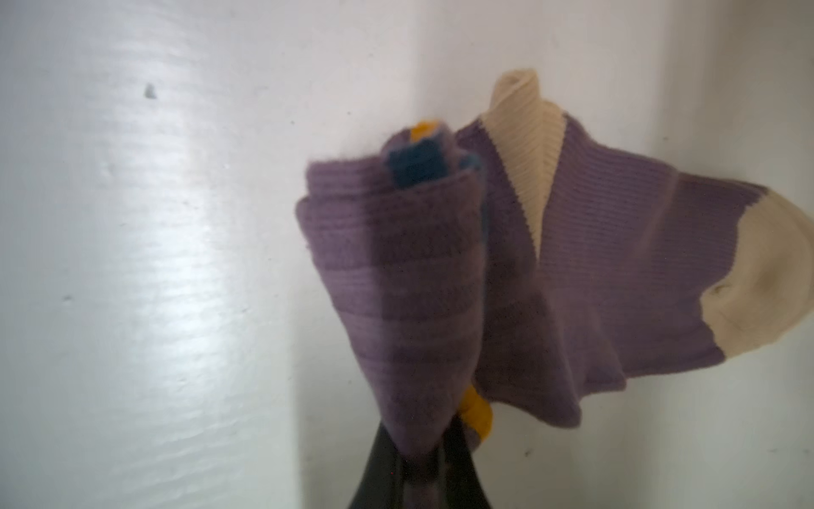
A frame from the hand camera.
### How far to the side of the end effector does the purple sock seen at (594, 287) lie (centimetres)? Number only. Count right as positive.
7.5

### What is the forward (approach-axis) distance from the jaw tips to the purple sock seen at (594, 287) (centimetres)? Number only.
3.7

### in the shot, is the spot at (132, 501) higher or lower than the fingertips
lower

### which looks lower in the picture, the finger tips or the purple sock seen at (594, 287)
the finger tips

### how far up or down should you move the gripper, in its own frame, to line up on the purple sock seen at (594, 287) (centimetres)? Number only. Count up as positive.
2.0

